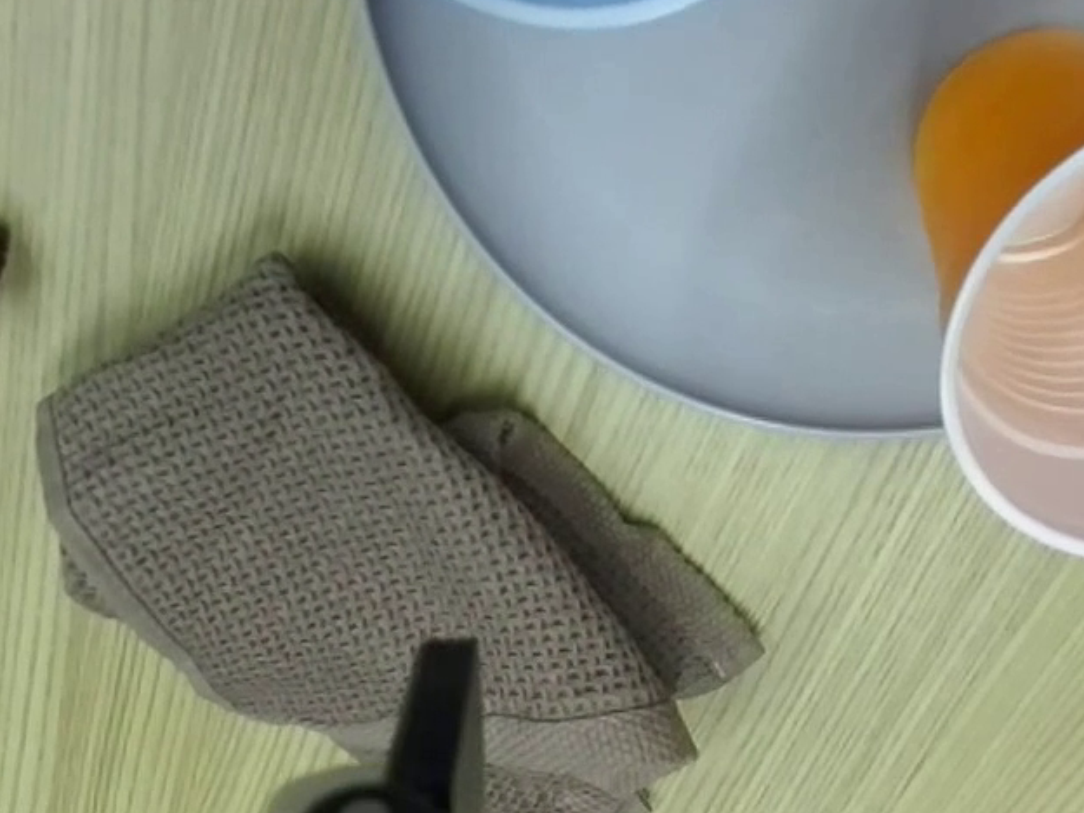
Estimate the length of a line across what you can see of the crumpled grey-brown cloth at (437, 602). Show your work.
Physical size ≈ 20.3 cm
Edge pixels: (82, 376), (688, 763)
Size in pixels = √((688 − 82)² + (763 − 376)²) = 719 px
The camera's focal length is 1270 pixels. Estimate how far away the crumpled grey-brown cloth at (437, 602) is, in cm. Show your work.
Depth = focal length × physical size / size in pixels = 1270 × 20.3 / 719 = 35.9 cm
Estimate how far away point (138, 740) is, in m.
0.453
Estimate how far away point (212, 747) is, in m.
0.452
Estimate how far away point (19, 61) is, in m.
0.328
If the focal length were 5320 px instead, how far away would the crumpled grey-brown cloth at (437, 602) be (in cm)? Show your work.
Depth = focal length × physical size / size in pixels = 5320 × 20.3 / 719 = 150.2 cm
